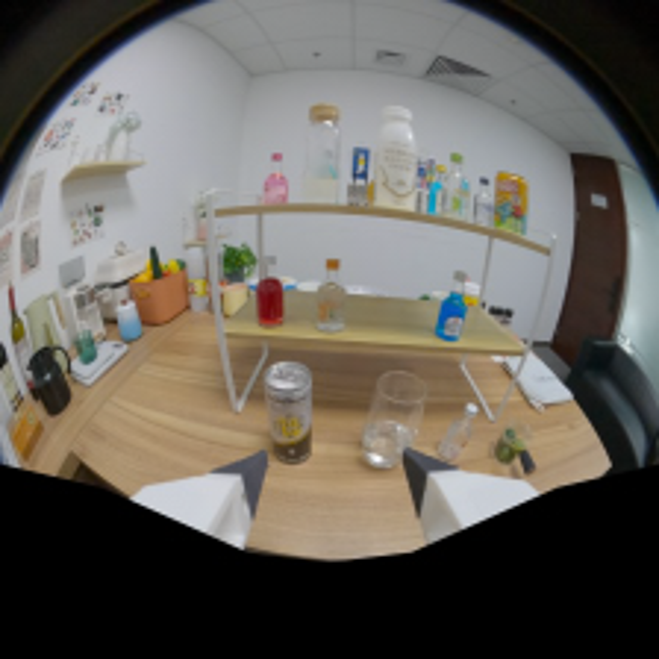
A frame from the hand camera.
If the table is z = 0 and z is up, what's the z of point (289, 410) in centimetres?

11.4

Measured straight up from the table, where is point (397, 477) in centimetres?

0.0

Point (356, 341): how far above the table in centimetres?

15.7

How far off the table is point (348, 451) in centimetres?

0.0

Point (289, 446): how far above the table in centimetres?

4.6

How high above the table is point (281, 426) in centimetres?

8.7

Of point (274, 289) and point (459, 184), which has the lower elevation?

point (274, 289)

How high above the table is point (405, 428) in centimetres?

9.5

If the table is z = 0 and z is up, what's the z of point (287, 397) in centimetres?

13.3

